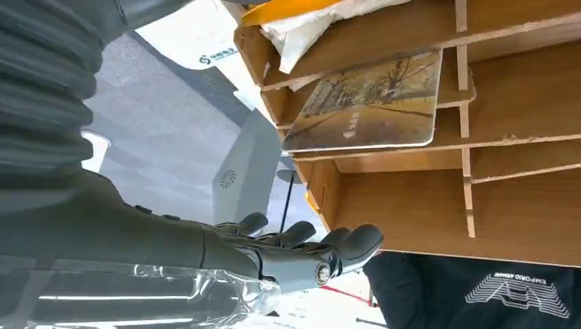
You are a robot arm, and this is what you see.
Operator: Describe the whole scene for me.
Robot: A dark robotic hand reaches in from the left beside a brown shelf unit with several compartments. A flat item printed with an autumn tree scene sits in one compartment, and something orange and white is near the top. Below the shelf is black fabric with an Emporio Armani logo, and a grey floor shows in the background.
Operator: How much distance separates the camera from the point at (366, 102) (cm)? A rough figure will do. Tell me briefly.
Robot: I'd estimate 11 cm.
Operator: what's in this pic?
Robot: A dark robotic hand next to a brown compartmented shelf that holds a flat item with an autumn tree picture on it.
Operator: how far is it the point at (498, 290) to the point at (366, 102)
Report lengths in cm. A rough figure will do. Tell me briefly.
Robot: Around 82 cm.
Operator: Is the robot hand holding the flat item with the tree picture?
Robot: No, the hand isn't holding it.
